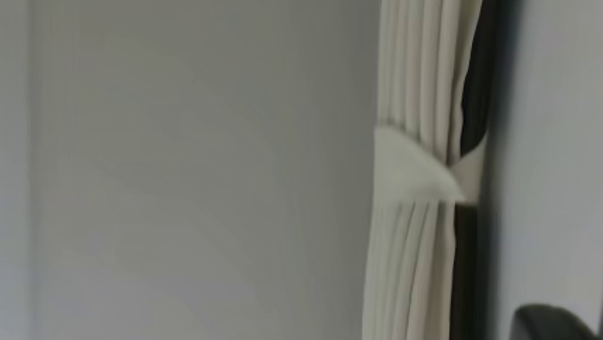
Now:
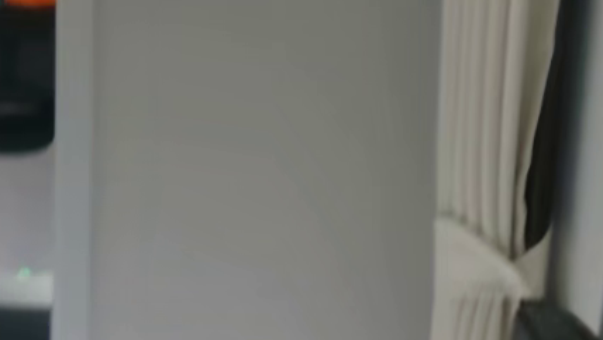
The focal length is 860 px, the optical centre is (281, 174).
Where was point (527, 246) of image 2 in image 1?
[463, 152]
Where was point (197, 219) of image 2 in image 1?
[139, 133]
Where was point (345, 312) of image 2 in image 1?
[287, 226]
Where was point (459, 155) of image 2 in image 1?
[400, 64]
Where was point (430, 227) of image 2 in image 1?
[371, 142]
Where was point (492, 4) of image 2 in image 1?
out of view
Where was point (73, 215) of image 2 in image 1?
[11, 129]
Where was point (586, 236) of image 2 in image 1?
[520, 139]
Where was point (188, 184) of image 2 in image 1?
[128, 97]
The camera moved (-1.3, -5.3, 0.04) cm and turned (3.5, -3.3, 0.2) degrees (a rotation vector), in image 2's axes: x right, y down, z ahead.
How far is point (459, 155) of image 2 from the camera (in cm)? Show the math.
In image 1: (400, 64)
Lens distortion: small
Corrected for the turn = (400, 64) rotated by (-3.5, 3.3, -0.2) degrees = (450, 116)
Parallax in y = 116 - 155 = -39 px
Pixels from centre = 116 - 174 = -58 px
Depth = (focal length * move down - pixels from centre * move ahead) / parallax = (860 * (-5.3) - (-58) * 0.04) / (-39) = (-4558 - (-2.32)) / (-39) = -4555.68 / (-39) = 116.8 cm
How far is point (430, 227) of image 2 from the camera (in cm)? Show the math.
In image 1: (371, 142)
Lens distortion: small
Corrected for the turn = (371, 142) rotated by (-3.5, 3.3, -0.2) degrees = (421, 194)
Parallax in y = 194 - 227 = -33 px
Pixels from centre = 194 - 174 = 20 px
Depth = (focal length * move down - pixels from centre * move ahead) / parallax = (860 * (-5.3) - 20 * 0.04) / (-33) = (-4558 - 0.8) / (-33) = -4558.8 / (-33) = 138.1 cm
